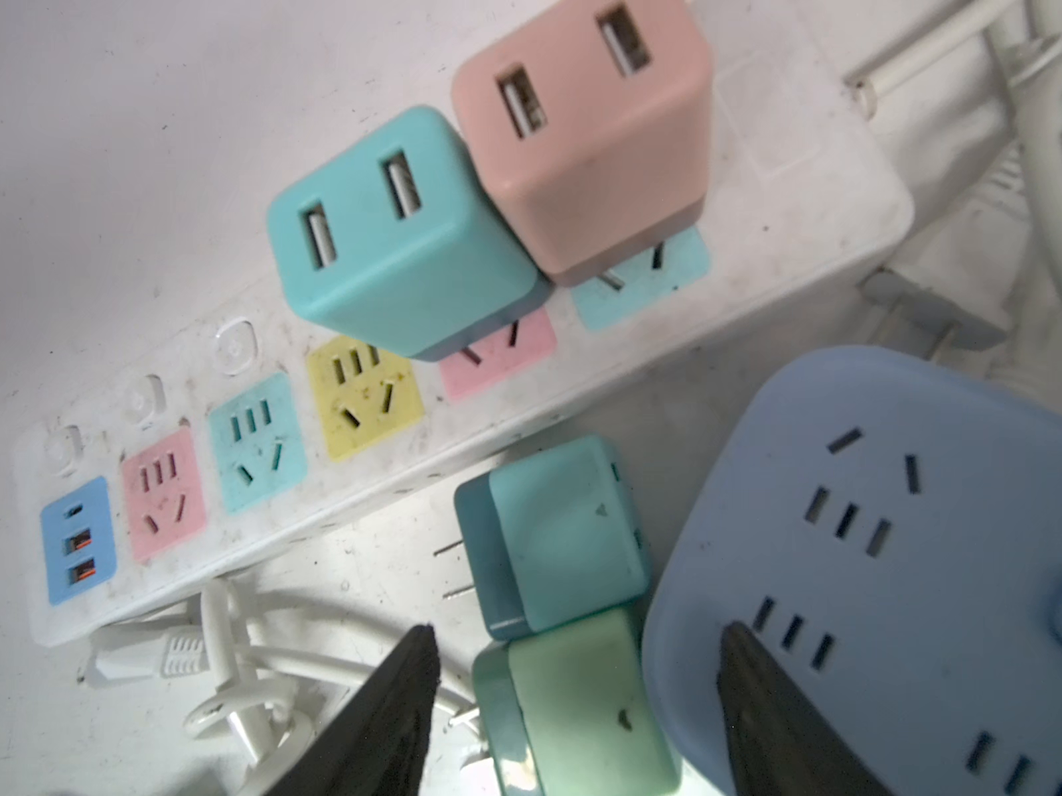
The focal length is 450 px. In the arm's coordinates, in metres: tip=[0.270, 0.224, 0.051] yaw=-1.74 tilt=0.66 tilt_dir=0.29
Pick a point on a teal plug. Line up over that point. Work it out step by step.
Teal plug: pixel (564, 532)
Spot straight below the gripper: (596, 615)
Offset right in the picture ~ -0.008 m
Offset up in the picture ~ 0.019 m
Picture right, in the arm's axes = (cos(yaw), sin(yaw)) = (cos(-1.74), sin(-1.74)) = (-0.168, -0.986)
Picture up, in the arm's axes = (-sin(yaw), cos(yaw)) = (0.986, -0.168)
Move = offset right * picture right + offset up * picture up = -0.008 * (-0.168, -0.986) + 0.019 * (0.986, -0.168) = (0.020, 0.005) m
Goal = tip + move = (0.270, 0.224) + (0.020, 0.005) = (0.290, 0.229) m
Length of the move = sqrt(0.020**2 + 0.005**2) = 0.021 m
Already lined up (within 0.02 m)? 0.021 >= 0.02, so no
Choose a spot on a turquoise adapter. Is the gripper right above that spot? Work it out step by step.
Turquoise adapter: pixel (391, 233)
Spot straight below the gripper: (596, 615)
Offset right in the picture ~ -0.022 m
Offset up in the picture ~ 0.074 m
Picture right, in the arm's axes = (cos(yaw), sin(yaw)) = (cos(-1.74), sin(-1.74)) = (-0.168, -0.986)
Picture up, in the arm's axes = (-sin(yaw), cos(yaw)) = (0.986, -0.168)
Move = offset right * picture right + offset up * picture up = -0.022 * (-0.168, -0.986) + 0.074 * (0.986, -0.168) = (0.077, 0.009) m
Goal = tip + move = (0.270, 0.224) + (0.077, 0.009) = (0.347, 0.233) m
Length of the move = sqrt(0.077**2 + 0.009**2) = 0.078 m
Lined up (within 0.02 m)? 0.078 >= 0.02, so no
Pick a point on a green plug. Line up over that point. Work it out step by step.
Green plug: pixel (577, 711)
Spot straight below the gripper: (596, 615)
Offset right in the picture ~ -0.005 m
Offset up in the picture ~ -0.020 m
Picture right, in the arm's axes = (cos(yaw), sin(yaw)) = (cos(-1.74), sin(-1.74)) = (-0.168, -0.986)
Picture up, in the arm's axes = (-sin(yaw), cos(yaw)) = (0.986, -0.168)
Move = offset right * picture right + offset up * picture up = -0.005 * (-0.168, -0.986) + (-0.020) * (0.986, -0.168) = (-0.019, 0.008) m
Goal = tip + move = (0.270, 0.224) + (-0.019, 0.008) = (0.251, 0.232) m
Length of the move = sqrt((-0.019)**2 + 0.008**2) = 0.021 m
Already lined up (within 0.02 m)? 0.021 >= 0.02, so no
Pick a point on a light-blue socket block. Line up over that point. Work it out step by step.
Light-blue socket block: pixel (942, 552)
Spot straight below the gripper: (596, 615)
Offset right in the picture ~ 0.073 m
Offset up in the picture ~ 0.020 m
Picture right, in the arm's axes = (cos(yaw), sin(yaw)) = (cos(-1.74), sin(-1.74)) = (-0.168, -0.986)
Picture up, in the arm's axes = (-sin(yaw), cos(yaw)) = (0.986, -0.168)
Move = offset right * picture right + offset up * picture up = 0.073 * (-0.168, -0.986) + 0.020 * (0.986, -0.168) = (0.007, -0.075) m
Goal = tip + move = (0.270, 0.224) + (0.007, -0.075) = (0.277, 0.149) m
Length of the move = sqrt(0.007**2 + (-0.075)**2) = 0.075 m
Already lined up (within 0.02 m)? 0.075 >= 0.02, so no
